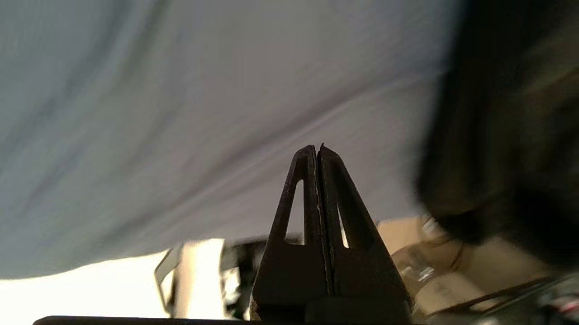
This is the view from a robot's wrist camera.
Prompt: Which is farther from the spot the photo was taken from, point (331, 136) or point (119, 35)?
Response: point (331, 136)

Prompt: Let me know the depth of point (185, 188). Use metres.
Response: 0.222

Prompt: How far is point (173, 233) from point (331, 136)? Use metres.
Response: 0.151

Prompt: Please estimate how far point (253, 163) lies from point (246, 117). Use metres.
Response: 0.040

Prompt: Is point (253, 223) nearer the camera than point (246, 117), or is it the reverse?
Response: point (246, 117)

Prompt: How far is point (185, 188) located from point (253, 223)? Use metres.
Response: 0.072

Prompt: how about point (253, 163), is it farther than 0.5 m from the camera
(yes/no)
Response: No

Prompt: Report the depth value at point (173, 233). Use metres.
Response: 0.234

